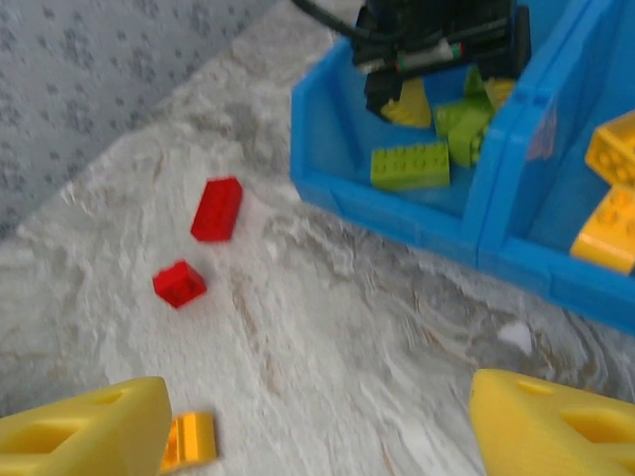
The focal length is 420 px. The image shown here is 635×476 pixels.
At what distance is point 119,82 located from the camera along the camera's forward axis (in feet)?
1.880

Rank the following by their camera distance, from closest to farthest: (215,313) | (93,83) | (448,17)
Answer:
(448,17) < (215,313) < (93,83)

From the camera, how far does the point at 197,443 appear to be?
267 mm

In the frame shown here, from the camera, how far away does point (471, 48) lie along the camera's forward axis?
0.239 m

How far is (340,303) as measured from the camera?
31.4cm

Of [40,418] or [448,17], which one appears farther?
[448,17]

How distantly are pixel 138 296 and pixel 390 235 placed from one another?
23.7cm

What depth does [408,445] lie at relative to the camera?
0.247 meters

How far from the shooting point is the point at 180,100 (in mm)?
557

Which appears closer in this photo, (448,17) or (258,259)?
(448,17)

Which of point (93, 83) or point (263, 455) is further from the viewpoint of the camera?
point (93, 83)

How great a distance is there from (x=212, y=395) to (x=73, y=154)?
44.1cm

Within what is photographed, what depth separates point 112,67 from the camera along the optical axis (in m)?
0.559

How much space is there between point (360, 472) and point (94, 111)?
0.560 meters

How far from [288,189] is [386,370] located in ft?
0.647

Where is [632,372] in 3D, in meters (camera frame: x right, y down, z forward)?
(0.179, 0.077, 0.235)

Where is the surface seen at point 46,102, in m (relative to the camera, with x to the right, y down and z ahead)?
(-0.346, -0.173, 0.519)

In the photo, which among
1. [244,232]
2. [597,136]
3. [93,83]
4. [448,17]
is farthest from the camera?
[93,83]

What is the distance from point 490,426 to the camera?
0.277 ft

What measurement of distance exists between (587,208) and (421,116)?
137 millimetres

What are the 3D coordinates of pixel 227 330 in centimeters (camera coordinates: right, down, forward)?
(-7.2, 7.4, 33.0)

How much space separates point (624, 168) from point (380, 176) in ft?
0.555

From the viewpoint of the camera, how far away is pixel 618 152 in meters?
0.277
